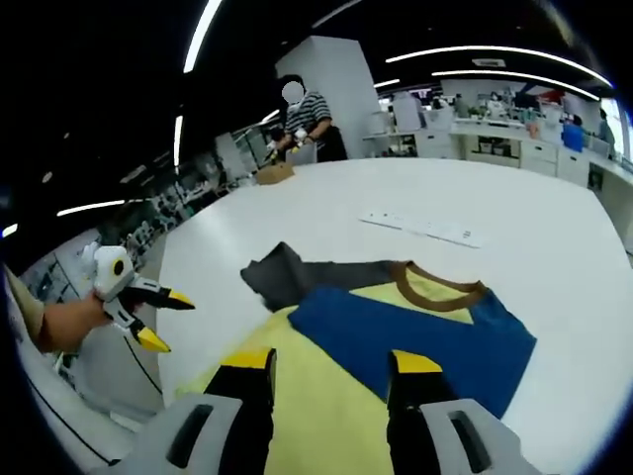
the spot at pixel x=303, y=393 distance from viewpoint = 18.6 centimeters
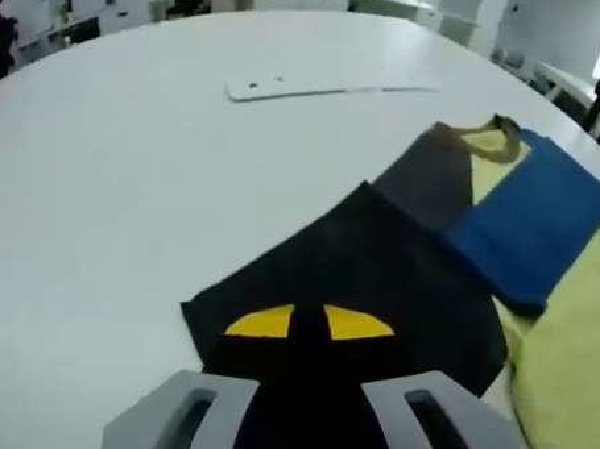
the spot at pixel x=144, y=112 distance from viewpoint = 23.9 centimeters
